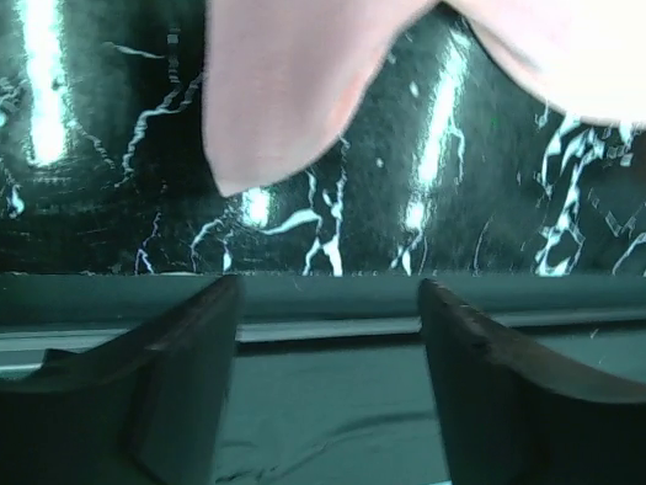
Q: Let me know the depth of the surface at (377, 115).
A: 17.6cm
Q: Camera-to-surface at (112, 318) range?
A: 19.3cm
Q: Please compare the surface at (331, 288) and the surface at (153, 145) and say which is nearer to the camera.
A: the surface at (153, 145)
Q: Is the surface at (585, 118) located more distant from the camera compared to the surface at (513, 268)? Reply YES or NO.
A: NO
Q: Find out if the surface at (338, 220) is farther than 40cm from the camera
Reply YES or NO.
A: NO
